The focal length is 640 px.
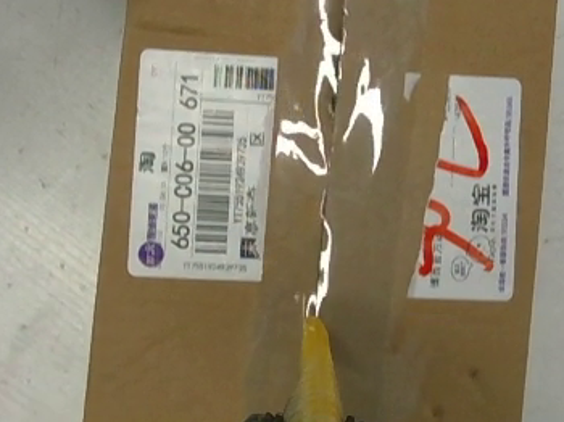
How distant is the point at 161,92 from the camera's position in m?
0.191

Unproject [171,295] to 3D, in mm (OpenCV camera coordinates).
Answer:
(-34, 26, 199)

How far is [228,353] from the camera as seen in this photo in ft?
0.666

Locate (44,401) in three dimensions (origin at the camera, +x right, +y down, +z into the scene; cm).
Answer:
(-11.5, 9.2, 31.6)

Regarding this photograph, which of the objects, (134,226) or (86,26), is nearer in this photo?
(134,226)

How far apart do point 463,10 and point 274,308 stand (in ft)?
0.361

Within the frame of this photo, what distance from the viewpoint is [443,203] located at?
0.649ft

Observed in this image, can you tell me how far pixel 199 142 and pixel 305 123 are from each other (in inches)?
1.29

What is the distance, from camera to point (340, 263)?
20.0cm

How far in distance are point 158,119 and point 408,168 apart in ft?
0.255

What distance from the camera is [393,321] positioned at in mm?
204

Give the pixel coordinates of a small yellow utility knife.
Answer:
[315, 416]

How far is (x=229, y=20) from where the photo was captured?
0.621ft

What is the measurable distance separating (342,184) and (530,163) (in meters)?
0.061

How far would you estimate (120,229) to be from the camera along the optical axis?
19.6 cm

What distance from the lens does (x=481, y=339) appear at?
205mm
